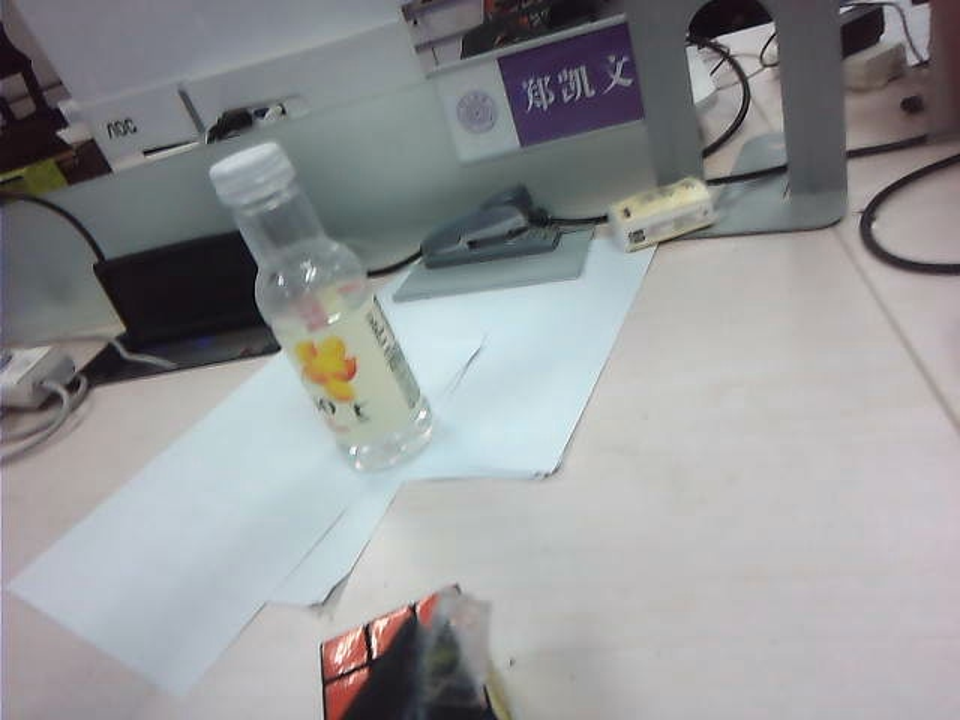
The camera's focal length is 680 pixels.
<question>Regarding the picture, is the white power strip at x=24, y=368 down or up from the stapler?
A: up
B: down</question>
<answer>B</answer>
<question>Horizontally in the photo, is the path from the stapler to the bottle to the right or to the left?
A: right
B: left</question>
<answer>B</answer>
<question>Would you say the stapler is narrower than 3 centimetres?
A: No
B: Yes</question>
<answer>A</answer>
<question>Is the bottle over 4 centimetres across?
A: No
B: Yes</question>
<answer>B</answer>
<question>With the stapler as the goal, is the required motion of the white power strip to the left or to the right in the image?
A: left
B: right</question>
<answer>B</answer>
